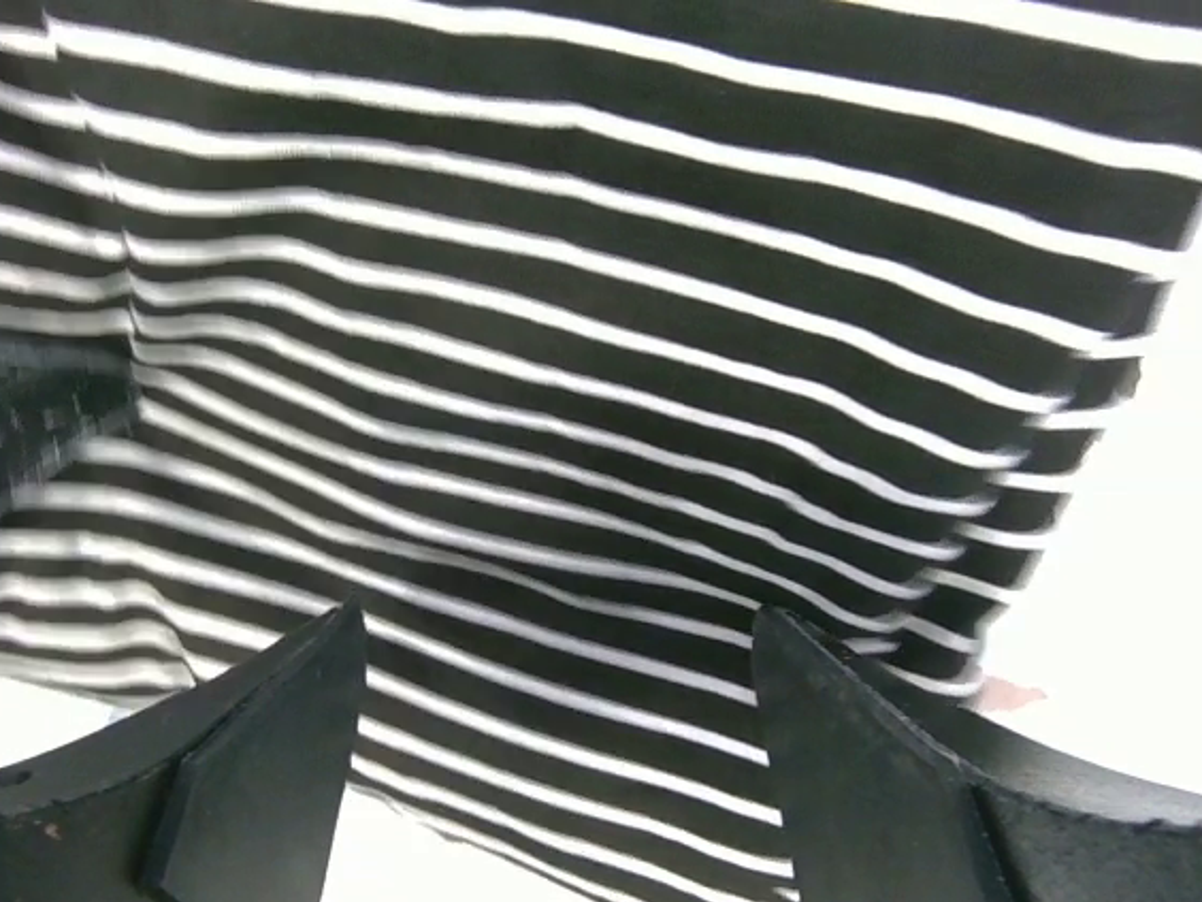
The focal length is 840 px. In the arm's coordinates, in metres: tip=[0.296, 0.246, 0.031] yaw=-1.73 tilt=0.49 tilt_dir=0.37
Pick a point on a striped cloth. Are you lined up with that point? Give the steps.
Striped cloth: pixel (548, 427)
Going straight down, the gripper lands at: (579, 581)
Gap right in the image ≈ -0.004 m
Gap up in the image ≈ 0.033 m
Image right, in the arm's axes = (cos(yaw), sin(yaw)) = (cos(-1.73), sin(-1.73)) = (-0.159, -0.987)
Image up, in the arm's axes = (-sin(yaw), cos(yaw)) = (0.987, -0.159)
Move = gap right × image right + gap up × image up = -0.004 × (-0.159, -0.987) + 0.033 × (0.987, -0.159) = (0.033, -0.001) m
New position = tip + move = (0.296, 0.246) + (0.033, -0.001) = (0.329, 0.245) m
Length of the move = √(0.033² + (-0.001)²) = 0.033 m
Lined up (within 0.02 m)? 0.033 ≥ 0.02, so no
